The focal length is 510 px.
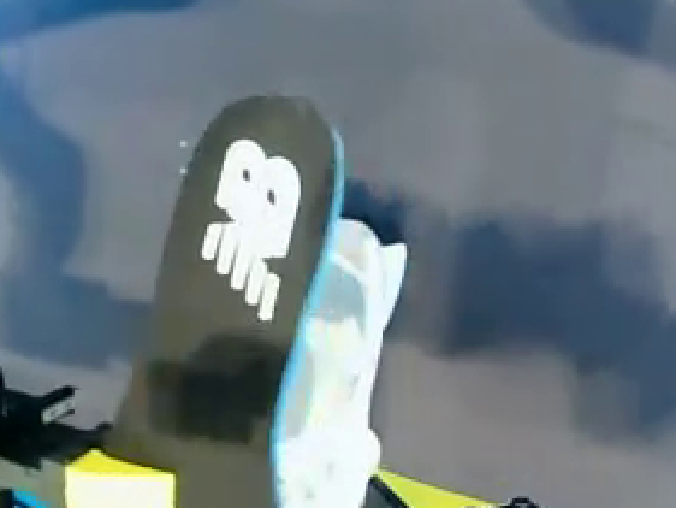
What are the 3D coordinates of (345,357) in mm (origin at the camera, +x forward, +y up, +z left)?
(355, -72, -6)

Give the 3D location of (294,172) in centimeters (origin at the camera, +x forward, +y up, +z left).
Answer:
(17.1, 2.8, 1.4)

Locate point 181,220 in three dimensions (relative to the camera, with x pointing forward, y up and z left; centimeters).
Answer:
(17.6, 1.2, 5.5)

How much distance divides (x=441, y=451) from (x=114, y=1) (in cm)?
56.9

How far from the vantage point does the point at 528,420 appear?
0.399 m

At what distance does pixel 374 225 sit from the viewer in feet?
1.413

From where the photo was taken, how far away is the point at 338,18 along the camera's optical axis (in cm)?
43.7

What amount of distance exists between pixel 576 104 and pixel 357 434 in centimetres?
32.2

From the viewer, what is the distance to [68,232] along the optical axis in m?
0.496

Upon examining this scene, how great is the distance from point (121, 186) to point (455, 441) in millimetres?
403

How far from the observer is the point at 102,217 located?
0.486m

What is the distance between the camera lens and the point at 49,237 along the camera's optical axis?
0.501m

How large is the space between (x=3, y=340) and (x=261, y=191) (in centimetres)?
52.7

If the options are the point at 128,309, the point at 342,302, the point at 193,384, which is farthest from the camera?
the point at 128,309

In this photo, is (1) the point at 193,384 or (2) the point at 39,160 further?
(2) the point at 39,160

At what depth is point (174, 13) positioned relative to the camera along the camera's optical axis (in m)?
0.470

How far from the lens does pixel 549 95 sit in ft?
1.312

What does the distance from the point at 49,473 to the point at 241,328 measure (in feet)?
0.304

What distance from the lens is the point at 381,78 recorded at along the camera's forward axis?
0.429 meters

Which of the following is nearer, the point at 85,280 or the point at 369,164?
the point at 369,164

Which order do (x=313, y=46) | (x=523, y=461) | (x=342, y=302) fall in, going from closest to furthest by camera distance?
(x=342, y=302) < (x=523, y=461) < (x=313, y=46)

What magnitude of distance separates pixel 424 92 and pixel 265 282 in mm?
312

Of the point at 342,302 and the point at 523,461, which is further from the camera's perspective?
the point at 523,461
